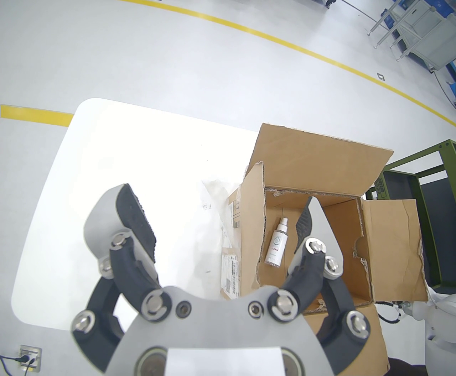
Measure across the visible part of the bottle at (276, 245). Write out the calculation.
Physical size ≈ 13.8 cm
Edge pixels: (271, 265), (285, 217)
Size in the image = √((285 − 271)² + (265 − 217)²) = 50 px
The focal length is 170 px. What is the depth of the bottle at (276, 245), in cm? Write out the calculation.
Depth = focal length × physical size / size in the image = 170 × 13.8 / 50 = 46.9 cm
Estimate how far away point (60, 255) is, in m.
0.367
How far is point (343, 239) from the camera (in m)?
0.425
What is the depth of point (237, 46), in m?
1.598
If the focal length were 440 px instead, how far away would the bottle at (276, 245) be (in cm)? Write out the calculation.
Depth = focal length × physical size / size in the image = 440 × 13.8 / 50 = 121.4 cm
